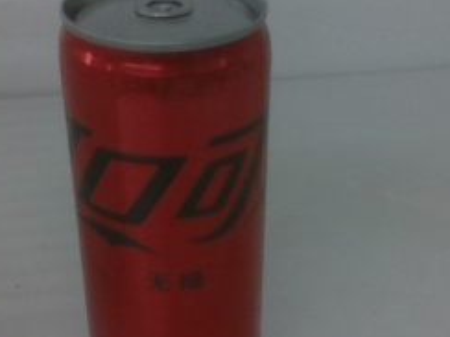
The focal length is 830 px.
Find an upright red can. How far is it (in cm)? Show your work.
Location: (168, 205)
Opposite edges: (76, 212), (264, 212)
Span in the image = 264 - 76 = 188 px
Real span ≈ 5.2 cm
Distance = focal length * real span / span in the image = 830 * 5.2 / 188 = 23.0 cm
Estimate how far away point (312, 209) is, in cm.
40.4
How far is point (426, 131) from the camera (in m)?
0.476
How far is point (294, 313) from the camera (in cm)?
33.8
